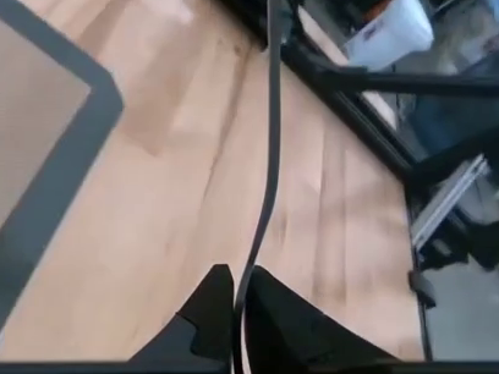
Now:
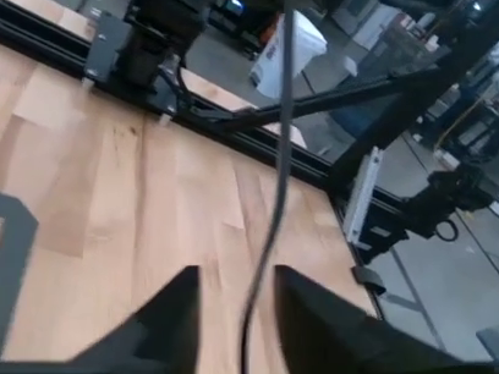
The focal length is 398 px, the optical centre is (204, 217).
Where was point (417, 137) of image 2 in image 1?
[487, 169]
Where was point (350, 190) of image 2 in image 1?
[432, 192]
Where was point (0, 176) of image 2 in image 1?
[98, 42]
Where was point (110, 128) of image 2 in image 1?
[216, 38]
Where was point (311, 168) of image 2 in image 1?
[399, 155]
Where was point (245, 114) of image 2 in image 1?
[354, 72]
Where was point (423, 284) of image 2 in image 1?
[438, 316]
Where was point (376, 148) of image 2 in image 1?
[480, 156]
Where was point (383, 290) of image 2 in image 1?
[433, 305]
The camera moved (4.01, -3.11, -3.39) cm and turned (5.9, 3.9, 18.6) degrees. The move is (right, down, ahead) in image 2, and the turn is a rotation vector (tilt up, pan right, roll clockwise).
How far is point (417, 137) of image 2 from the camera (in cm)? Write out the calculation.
Same point in image 1: (487, 169)
Lens distortion: small
Corrected for the turn = (487, 169) rotated by (-5.9, -3.9, -18.6) degrees = (423, 133)
Shift in x = 423 - 417 = 6 px, too small to triangulate
Depth by eye ≈ 450.7 cm
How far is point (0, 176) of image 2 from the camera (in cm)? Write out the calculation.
Same point in image 1: (98, 42)
Lens distortion: small
Corrected for the turn = (98, 42) rotated by (-5.9, -3.9, -18.6) degrees = (29, 131)
Shift in y = 131 - 176 = -45 px
Pixels from centre = 131 - 217 = -86 px
Depth = (focal length · move down - pixels from centre · move ahead) / shift = (398 · (-3.11) - (-86) · (-3.39)) / (-45) = (-1237.78 - 291.54) / (-45) = -1529.32 / (-45) = 34.0 cm
